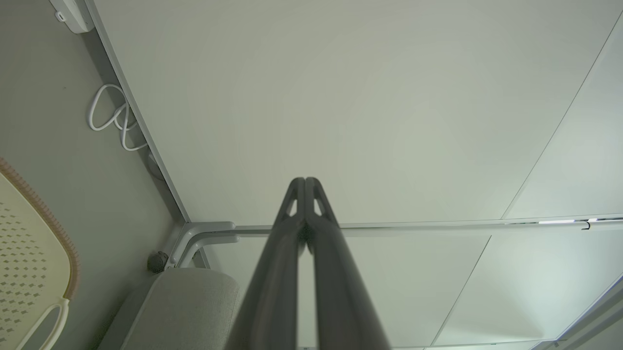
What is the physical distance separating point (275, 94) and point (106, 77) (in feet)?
1.530

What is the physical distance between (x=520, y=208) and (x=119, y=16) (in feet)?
4.341

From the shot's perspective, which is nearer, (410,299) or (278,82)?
(278,82)

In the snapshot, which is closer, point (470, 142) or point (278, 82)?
point (278, 82)

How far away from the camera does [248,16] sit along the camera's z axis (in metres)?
0.516

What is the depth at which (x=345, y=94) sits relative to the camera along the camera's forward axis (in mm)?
618

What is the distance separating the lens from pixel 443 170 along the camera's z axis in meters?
0.755

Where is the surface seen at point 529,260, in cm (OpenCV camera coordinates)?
(91.5, 39.1, 95.8)

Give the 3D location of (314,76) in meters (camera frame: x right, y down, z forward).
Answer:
(0.008, -0.228, 0.592)

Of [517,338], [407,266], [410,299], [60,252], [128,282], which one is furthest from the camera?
[517,338]

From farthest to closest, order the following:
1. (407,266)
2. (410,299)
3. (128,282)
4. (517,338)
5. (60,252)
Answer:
(517,338) > (410,299) > (407,266) > (128,282) > (60,252)

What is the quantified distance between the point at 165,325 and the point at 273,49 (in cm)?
68.5

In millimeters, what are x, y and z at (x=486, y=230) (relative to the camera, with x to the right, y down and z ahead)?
(652, 236, 868)

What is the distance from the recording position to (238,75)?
0.589m

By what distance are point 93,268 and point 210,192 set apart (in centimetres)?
35.6

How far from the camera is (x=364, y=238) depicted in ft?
2.983

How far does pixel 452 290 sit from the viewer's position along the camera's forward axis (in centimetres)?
110.6

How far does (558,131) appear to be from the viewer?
2.165 ft

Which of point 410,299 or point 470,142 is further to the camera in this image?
point 410,299

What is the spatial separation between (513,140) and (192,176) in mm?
998

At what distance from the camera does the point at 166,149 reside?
2.337 feet

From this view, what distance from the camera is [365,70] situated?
1.915 feet

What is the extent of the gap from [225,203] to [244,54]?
50.6 centimetres
